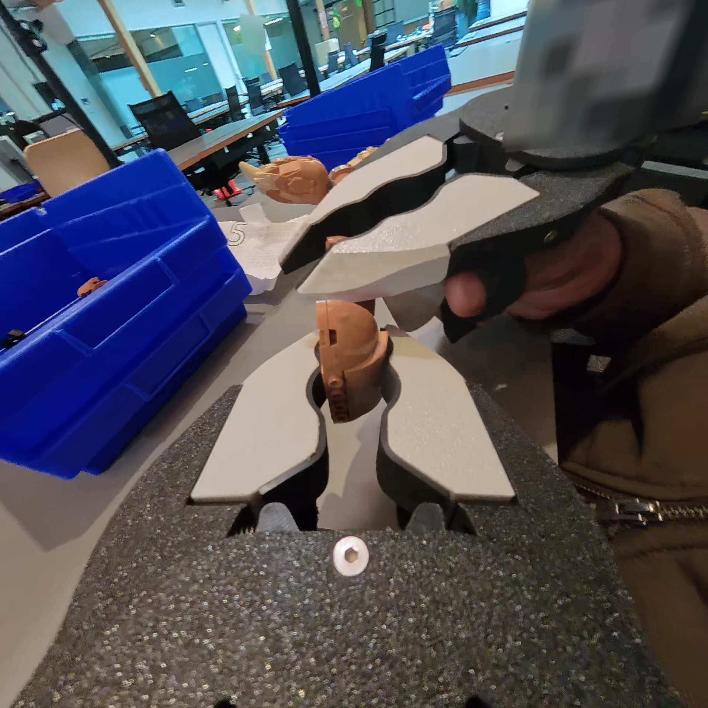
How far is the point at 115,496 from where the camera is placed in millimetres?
205

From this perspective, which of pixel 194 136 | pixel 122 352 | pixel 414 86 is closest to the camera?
pixel 122 352

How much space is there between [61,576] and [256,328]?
0.216 metres

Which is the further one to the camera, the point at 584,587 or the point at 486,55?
the point at 486,55

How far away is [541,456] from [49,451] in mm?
254

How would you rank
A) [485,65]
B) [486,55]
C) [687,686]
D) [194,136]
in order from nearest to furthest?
[687,686], [485,65], [486,55], [194,136]

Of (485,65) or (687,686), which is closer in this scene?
(687,686)

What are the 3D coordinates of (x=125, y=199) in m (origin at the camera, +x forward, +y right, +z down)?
(0.274, -0.211, -0.142)

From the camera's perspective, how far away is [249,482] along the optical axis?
0.065m

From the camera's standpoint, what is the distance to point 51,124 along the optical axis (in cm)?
181.4

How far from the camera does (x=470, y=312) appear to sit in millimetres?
124

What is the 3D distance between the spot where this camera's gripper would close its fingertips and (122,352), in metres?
0.171

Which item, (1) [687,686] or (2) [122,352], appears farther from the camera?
(2) [122,352]

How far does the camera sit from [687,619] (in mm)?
104

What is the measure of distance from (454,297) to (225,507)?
106mm

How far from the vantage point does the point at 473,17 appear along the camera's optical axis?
4.450 meters

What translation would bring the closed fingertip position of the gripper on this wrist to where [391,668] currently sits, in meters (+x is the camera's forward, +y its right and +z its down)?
(-0.105, 0.006, 0.051)

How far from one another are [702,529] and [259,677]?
0.160 m

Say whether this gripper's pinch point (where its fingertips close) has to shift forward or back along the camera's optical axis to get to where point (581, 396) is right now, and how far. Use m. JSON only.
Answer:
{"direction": "forward", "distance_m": 0.038}

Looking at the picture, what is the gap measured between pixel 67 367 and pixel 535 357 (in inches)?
11.64

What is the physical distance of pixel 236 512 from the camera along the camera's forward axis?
0.060m

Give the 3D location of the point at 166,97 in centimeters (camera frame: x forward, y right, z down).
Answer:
(250.0, -158.1, -215.9)

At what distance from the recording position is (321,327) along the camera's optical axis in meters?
0.092

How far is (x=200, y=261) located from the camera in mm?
244

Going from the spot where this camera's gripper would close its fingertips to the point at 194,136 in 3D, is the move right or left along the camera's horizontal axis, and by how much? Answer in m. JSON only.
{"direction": "left", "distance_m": 1.428}

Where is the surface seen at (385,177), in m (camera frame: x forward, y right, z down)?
(0.128, 0.013, -0.076)

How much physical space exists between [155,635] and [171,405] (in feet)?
0.816
